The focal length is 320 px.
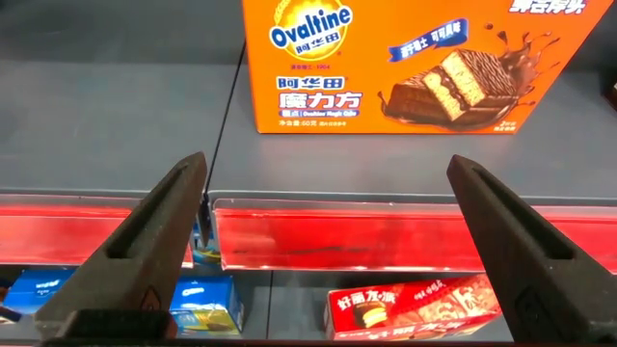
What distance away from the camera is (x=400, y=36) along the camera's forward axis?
0.549 ft

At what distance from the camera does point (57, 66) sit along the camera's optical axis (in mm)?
263

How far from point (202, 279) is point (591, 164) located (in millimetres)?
434

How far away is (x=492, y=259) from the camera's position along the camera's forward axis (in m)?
0.096

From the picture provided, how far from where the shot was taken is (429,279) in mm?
468

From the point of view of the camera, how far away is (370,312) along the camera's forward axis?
0.440 m

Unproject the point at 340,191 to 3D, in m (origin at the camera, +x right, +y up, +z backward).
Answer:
(0.020, -0.012, -0.191)

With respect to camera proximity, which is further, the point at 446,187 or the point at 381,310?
the point at 381,310

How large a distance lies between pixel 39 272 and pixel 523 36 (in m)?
0.603

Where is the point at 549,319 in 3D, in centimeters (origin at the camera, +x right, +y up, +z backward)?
(5.6, -3.4, -7.2)

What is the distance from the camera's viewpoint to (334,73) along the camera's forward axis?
0.183 meters

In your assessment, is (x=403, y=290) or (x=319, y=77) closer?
(x=319, y=77)

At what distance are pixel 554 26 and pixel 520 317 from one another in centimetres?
15.9

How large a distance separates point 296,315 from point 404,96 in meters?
0.464

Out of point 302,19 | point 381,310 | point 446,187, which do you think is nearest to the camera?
point 302,19

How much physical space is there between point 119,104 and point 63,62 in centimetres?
8.5

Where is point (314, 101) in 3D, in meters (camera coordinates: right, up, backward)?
(0.005, 0.044, -0.197)

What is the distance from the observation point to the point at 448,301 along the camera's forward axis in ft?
1.467

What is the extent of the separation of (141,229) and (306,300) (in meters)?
0.521

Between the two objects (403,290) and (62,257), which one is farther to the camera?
(403,290)

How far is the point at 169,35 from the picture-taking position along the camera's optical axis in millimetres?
293

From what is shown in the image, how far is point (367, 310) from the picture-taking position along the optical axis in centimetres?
44.0

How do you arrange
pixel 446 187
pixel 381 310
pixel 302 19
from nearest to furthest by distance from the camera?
pixel 302 19 < pixel 446 187 < pixel 381 310
